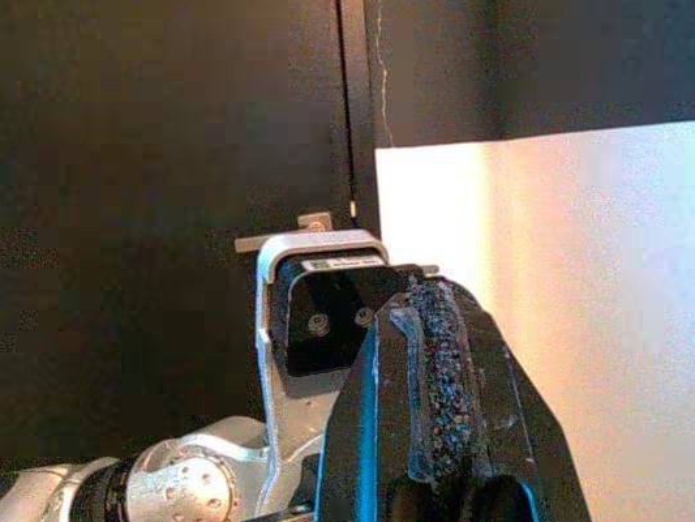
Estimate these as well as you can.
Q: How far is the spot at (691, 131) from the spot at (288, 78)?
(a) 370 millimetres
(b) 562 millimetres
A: b
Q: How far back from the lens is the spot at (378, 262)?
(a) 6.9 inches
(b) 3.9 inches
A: a
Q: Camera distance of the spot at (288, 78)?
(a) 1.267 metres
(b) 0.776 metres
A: b
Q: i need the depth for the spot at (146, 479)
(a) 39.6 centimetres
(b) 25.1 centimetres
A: b
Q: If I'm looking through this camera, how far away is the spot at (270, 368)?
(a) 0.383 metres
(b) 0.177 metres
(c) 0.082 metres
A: b
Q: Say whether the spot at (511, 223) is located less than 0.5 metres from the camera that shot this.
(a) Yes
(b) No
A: b
